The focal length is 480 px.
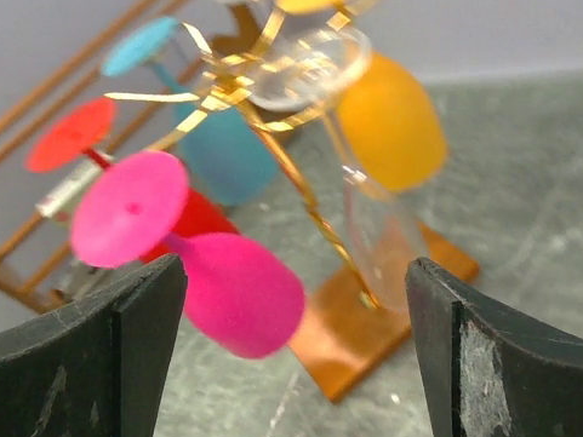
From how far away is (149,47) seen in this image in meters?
0.381

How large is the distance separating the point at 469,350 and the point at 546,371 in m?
0.030

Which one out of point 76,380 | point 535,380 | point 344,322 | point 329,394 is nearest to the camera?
point 535,380

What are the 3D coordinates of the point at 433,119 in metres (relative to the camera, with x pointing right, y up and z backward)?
(0.115, 0.081, -0.380)

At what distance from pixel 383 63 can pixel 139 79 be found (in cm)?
71.9

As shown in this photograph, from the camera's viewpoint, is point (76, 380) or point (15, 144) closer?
point (76, 380)

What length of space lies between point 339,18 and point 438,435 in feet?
0.820

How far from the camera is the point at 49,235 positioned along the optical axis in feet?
2.343

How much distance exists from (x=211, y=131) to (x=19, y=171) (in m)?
0.506

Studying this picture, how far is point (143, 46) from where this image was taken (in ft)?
1.289

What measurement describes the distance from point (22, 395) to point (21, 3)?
869mm

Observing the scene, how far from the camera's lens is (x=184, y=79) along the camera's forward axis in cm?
77.9

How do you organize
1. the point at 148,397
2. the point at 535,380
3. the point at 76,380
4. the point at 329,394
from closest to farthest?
1. the point at 535,380
2. the point at 76,380
3. the point at 148,397
4. the point at 329,394

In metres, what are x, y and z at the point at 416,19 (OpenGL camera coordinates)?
(0.188, 0.298, -0.698)

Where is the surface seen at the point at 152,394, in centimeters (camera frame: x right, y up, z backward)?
(-3.6, -4.5, -12.5)

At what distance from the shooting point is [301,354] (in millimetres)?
526

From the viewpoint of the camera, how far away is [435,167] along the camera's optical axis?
0.385 metres

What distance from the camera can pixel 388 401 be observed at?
471mm

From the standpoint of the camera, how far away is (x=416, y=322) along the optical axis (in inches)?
5.40

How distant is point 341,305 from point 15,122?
17.98 inches

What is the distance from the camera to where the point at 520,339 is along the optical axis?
8.0 centimetres

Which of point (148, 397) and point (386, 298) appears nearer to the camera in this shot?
point (148, 397)

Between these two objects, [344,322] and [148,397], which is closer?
[148,397]
